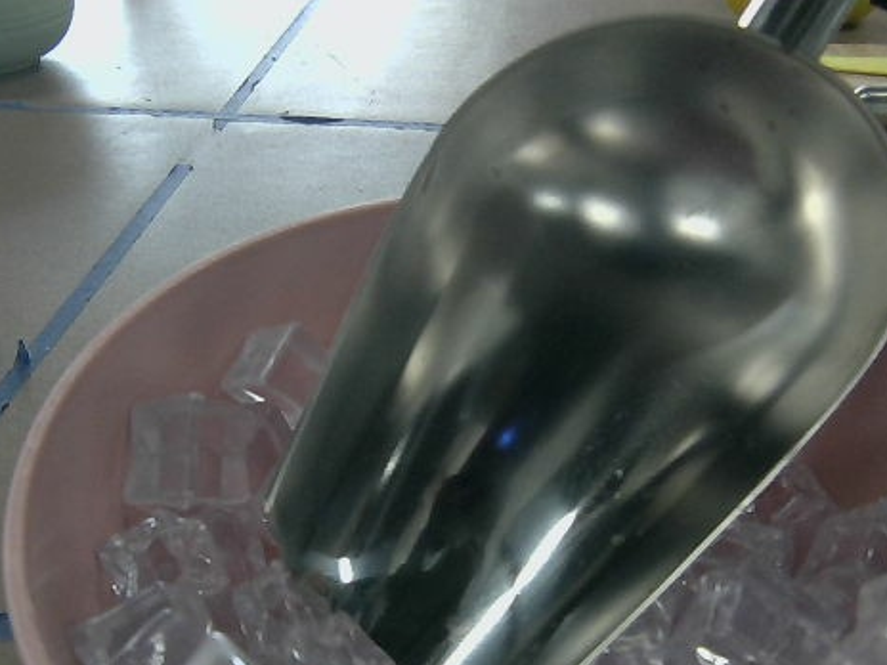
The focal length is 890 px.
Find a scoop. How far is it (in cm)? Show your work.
Position in the image: (639, 270)
Opposite edges: (336, 604), (819, 67)
Apparent size = √((819 - 336)² + (604 - 67)²) = 722 px
Real size ≈ 12.9 cm
Depth = focal length × real size / apparent size = 890 × 12.9 / 722 = 15.9 cm
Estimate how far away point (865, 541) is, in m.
0.197
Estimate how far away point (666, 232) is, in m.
0.148
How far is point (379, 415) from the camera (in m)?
0.165
